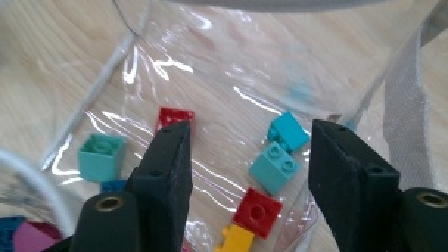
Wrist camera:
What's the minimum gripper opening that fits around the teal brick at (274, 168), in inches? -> 1.3
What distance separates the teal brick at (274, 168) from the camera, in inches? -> 10.5
